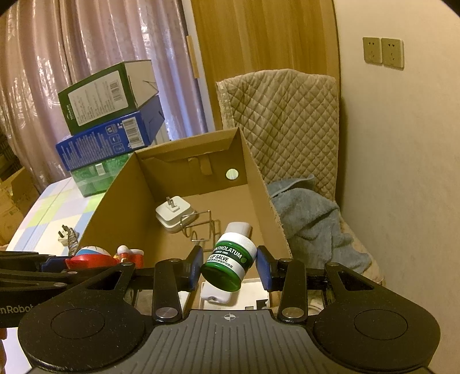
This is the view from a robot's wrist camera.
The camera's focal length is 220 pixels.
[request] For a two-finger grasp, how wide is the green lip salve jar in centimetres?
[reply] 2.4cm
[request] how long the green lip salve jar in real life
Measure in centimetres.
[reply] 3.7cm
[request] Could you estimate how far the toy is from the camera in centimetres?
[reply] 13.3cm
